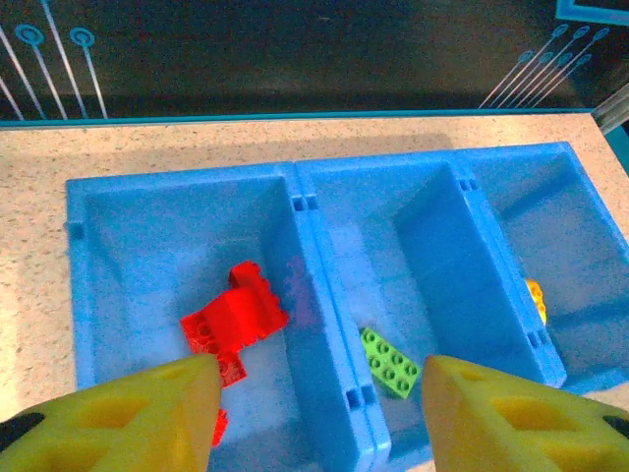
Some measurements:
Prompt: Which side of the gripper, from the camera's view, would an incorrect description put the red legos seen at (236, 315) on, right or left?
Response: right

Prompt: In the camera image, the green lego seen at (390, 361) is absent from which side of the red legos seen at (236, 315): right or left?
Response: left

